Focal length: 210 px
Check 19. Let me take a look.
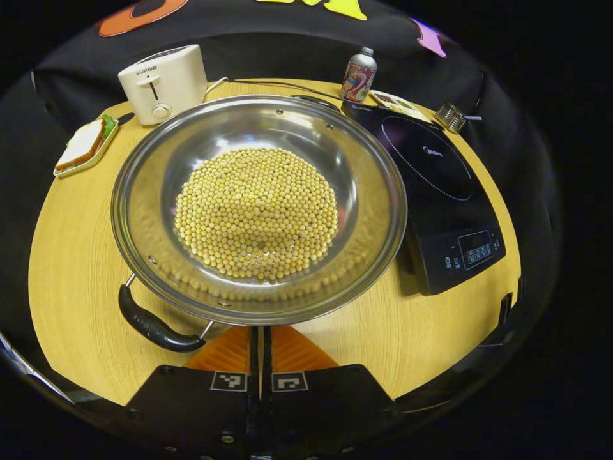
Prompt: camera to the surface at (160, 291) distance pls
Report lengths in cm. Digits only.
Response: 9.9

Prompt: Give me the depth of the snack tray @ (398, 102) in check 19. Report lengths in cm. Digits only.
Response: 42.8

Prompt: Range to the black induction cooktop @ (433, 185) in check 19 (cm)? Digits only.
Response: 23.2

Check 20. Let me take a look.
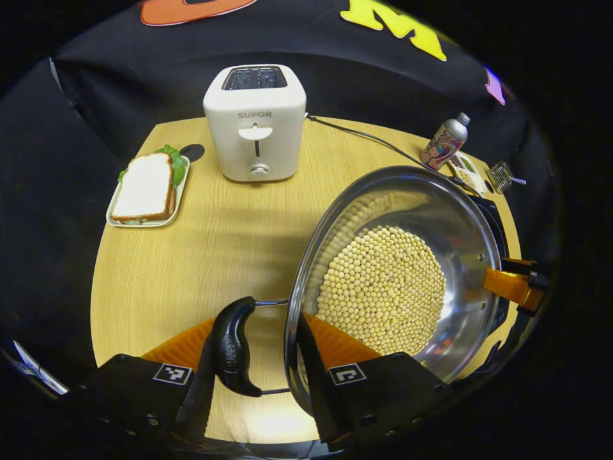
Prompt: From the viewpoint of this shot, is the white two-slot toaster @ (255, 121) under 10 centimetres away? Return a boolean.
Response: False

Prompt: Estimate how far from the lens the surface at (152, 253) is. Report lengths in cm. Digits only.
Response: 21.0

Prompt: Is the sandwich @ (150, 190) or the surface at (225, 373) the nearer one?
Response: surface at (225, 373)

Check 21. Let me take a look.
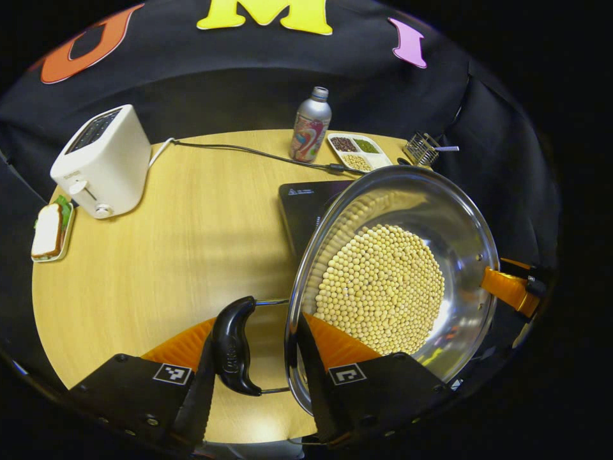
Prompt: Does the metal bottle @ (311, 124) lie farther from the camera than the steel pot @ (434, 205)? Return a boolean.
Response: True

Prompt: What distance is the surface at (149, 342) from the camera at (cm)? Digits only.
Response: 12.3

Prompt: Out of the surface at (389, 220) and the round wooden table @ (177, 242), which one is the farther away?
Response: surface at (389, 220)

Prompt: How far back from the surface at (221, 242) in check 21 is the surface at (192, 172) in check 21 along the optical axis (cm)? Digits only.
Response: 3.3

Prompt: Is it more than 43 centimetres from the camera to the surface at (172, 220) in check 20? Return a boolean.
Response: False

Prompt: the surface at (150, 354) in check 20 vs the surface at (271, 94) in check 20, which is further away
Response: surface at (271, 94) in check 20

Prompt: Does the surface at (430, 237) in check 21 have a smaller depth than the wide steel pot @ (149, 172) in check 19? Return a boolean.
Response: False

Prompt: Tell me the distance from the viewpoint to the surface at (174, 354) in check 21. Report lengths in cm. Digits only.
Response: 7.0

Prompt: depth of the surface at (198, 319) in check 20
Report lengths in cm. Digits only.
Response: 19.3

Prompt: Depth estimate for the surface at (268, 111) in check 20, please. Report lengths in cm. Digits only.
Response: 17.2

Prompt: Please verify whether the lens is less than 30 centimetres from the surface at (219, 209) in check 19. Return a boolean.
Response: True

